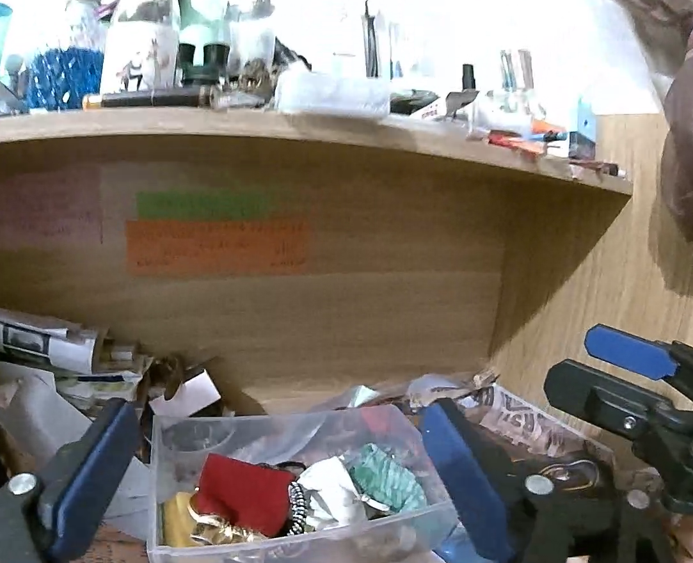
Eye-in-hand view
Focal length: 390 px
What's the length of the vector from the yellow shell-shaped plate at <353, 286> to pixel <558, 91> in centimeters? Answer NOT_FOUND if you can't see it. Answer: NOT_FOUND
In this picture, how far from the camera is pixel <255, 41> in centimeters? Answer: About 28.4 cm.
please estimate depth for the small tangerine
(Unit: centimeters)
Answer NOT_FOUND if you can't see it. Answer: NOT_FOUND
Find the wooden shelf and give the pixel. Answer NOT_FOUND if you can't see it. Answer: <217, 130>
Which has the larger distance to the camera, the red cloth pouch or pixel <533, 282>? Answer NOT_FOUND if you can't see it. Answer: Pixel <533, 282>.
